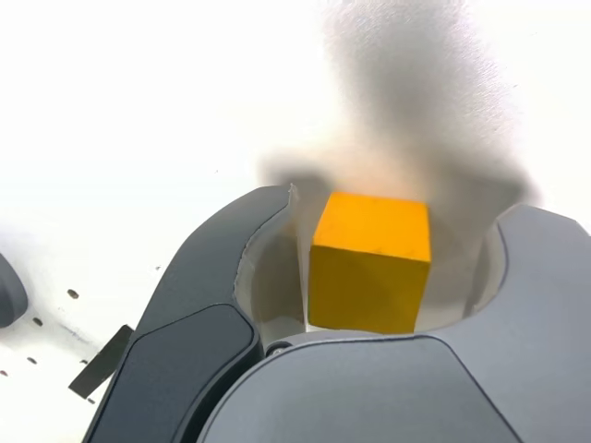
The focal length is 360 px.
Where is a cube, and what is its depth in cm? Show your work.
Position in the image: (371, 260)
Edges: (309, 258), (429, 269)
Size in pixels = √((429 - 309)² + (269 - 258)²) = 121 px
Actual size ≈ 3.9 cm
Depth = focal length × actual size / size in pixels = 360 × 3.9 / 121 = 11.6 cm
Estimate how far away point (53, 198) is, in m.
0.208
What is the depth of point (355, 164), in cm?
14.6
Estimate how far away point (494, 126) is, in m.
0.125
